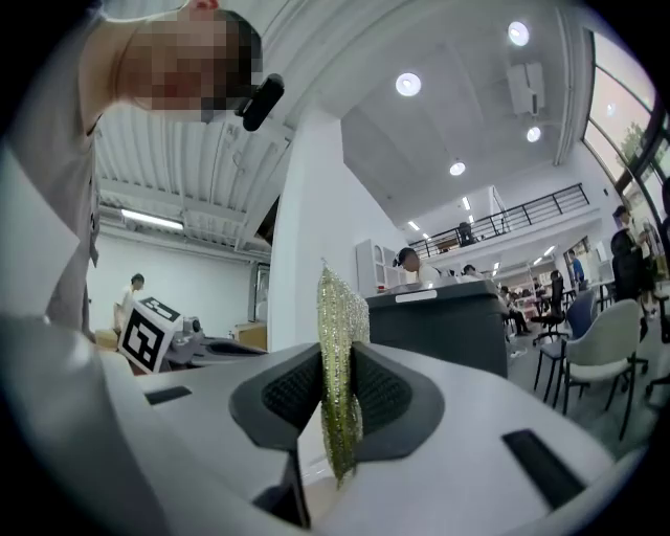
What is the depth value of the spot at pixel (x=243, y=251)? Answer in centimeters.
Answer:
The spot at pixel (x=243, y=251) sits about 320.6cm away.
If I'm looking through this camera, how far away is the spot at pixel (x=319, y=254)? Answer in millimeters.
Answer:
That's 539mm.
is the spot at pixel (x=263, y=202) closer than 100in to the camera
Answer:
yes
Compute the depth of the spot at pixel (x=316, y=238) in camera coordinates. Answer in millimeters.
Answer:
547mm.
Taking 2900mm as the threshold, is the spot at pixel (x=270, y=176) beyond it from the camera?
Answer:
no
